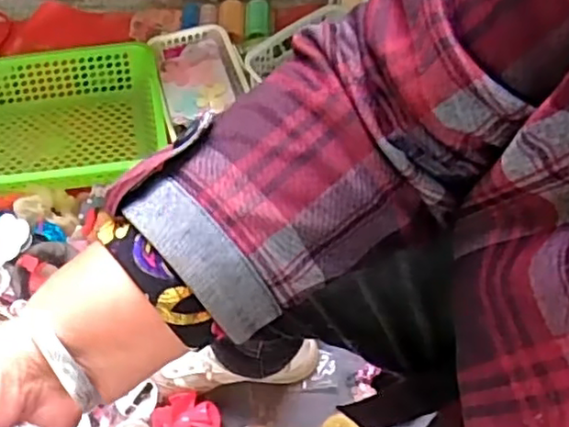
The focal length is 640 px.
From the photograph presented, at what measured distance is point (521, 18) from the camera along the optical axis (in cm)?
25.3

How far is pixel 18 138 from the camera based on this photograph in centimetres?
94.9

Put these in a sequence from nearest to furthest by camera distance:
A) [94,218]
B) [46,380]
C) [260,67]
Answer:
1. [46,380]
2. [94,218]
3. [260,67]

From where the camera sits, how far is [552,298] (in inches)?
10.00

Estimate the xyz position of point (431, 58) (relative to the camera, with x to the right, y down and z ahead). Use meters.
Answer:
(0.056, -0.062, 0.280)

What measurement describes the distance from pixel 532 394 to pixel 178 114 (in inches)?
28.83

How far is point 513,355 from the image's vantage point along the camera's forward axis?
0.927 ft

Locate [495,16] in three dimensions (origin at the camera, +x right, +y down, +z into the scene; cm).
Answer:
(7.4, -7.1, 26.1)

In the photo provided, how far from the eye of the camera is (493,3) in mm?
260

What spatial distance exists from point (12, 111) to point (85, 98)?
0.392 ft

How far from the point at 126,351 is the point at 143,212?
6.5 cm

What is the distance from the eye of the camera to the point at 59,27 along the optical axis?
1.070m

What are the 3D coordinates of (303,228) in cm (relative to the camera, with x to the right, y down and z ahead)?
(0.7, 0.7, 30.6)

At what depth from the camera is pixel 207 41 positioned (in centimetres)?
103.0

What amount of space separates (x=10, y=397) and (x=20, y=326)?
0.105 feet

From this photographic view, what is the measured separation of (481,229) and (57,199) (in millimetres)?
680

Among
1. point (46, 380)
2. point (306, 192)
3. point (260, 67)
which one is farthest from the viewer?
point (260, 67)

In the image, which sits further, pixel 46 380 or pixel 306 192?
pixel 306 192

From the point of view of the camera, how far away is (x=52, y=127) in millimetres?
969

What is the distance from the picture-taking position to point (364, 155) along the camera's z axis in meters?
0.314

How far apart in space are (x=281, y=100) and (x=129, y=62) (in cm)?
72.5

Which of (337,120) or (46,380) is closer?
(46,380)

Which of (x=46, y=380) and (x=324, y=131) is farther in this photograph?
(x=324, y=131)
